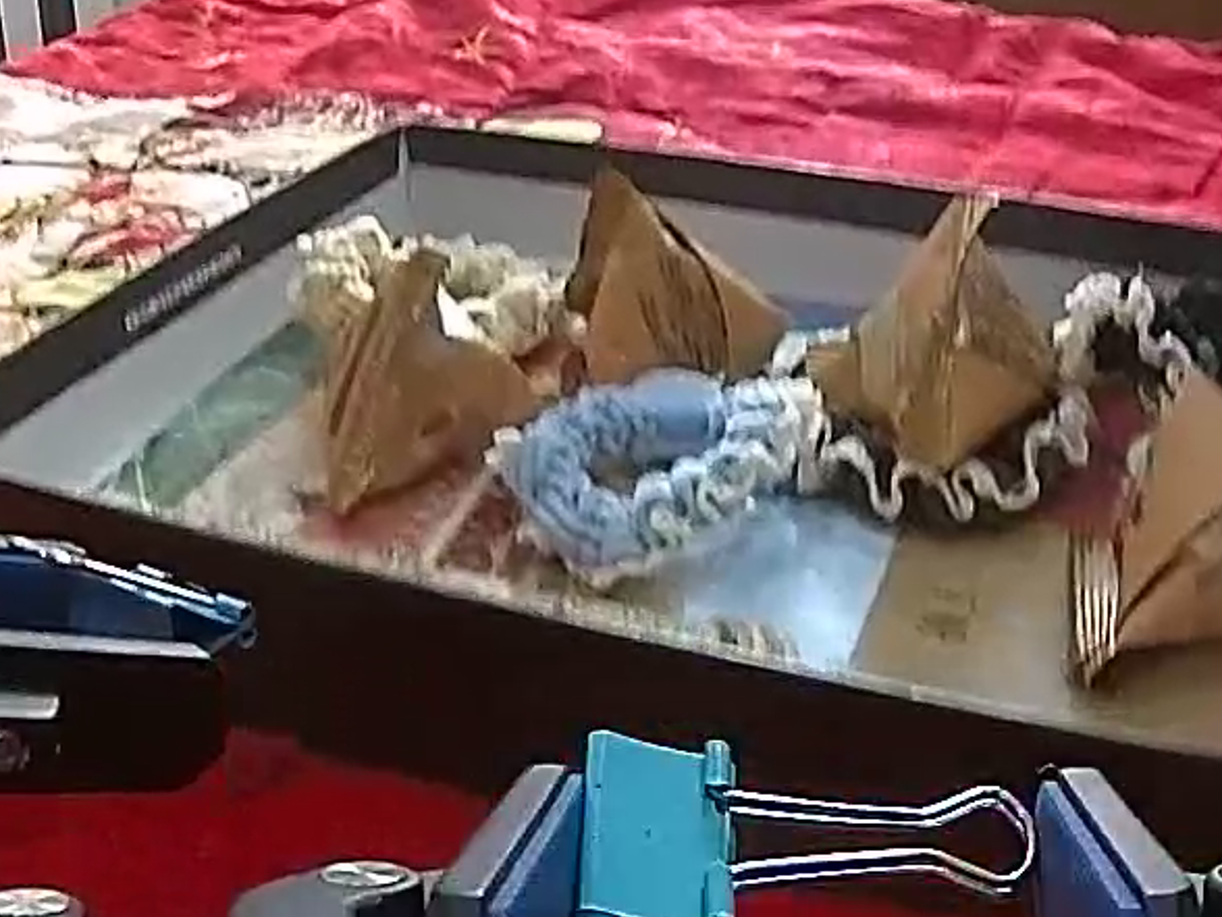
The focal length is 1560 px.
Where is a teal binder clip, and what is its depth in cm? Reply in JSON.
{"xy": [657, 805], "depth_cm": 13.9}
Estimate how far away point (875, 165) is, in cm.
54.1
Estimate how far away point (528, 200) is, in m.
0.446
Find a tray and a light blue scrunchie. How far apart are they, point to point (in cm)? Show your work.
Tray: pixel (173, 458), depth ≈ 34.1 cm
Light blue scrunchie: pixel (576, 522), depth ≈ 30.1 cm
Gap in the image plane ≈ 10.4 cm
Depth gap = 34.1 - 30.1 = 4.0 cm
Straight-line distance = √(gap in the image plane² + depth gap²) = √(10.4² + 4.0²) = 11.1 cm
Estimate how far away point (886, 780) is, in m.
0.223
